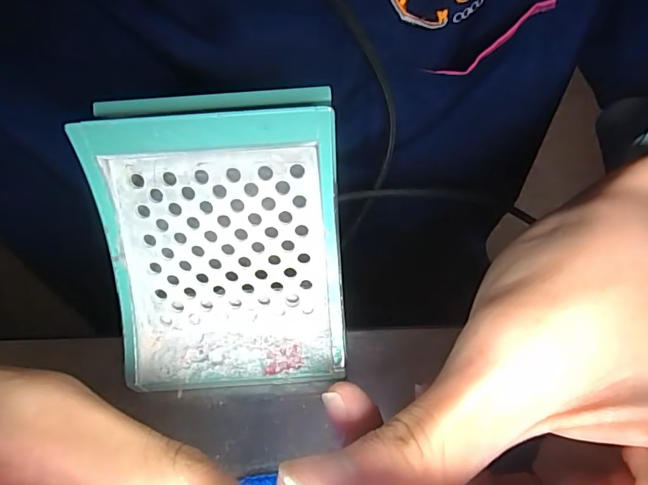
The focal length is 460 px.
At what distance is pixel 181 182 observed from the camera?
0.144 meters

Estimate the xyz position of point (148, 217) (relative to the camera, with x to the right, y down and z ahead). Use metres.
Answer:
(-0.056, -0.008, 0.148)

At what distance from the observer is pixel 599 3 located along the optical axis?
0.243 metres

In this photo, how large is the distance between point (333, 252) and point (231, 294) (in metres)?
0.039

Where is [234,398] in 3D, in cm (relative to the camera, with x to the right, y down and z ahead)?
(-3.1, 5.4, 16.0)

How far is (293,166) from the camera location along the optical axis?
0.144m

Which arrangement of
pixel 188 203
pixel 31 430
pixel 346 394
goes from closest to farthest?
pixel 31 430, pixel 346 394, pixel 188 203

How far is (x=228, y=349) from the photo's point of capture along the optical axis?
15.8cm

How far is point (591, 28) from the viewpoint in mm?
259

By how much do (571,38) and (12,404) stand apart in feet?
0.999

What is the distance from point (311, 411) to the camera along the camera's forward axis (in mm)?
157

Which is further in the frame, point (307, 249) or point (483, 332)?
point (307, 249)

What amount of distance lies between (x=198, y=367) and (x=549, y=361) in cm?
10.8

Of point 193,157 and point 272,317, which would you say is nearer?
point 193,157

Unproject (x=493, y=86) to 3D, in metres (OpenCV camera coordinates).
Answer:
(0.106, -0.098, 0.291)

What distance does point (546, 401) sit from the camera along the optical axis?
0.100m

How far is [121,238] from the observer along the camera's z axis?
148mm

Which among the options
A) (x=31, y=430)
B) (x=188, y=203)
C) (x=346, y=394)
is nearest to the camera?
(x=31, y=430)

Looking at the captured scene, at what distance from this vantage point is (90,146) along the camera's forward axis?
0.131 meters

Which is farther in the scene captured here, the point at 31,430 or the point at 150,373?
the point at 150,373

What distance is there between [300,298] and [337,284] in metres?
0.015

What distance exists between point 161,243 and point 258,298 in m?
0.037

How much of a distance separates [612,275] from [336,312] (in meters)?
0.080
